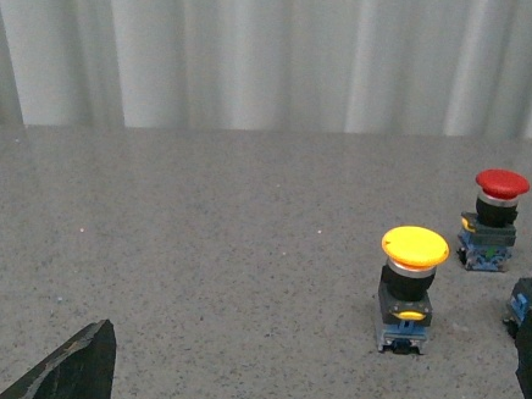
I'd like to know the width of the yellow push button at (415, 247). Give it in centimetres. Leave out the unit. 3.8
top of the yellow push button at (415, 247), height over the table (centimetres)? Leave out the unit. 7.3
